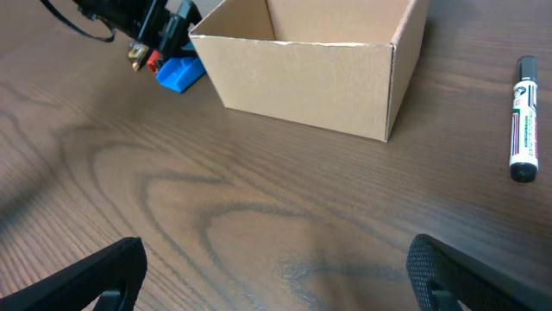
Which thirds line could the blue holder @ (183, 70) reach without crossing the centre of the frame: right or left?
left
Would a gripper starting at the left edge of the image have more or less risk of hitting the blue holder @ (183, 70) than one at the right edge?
more
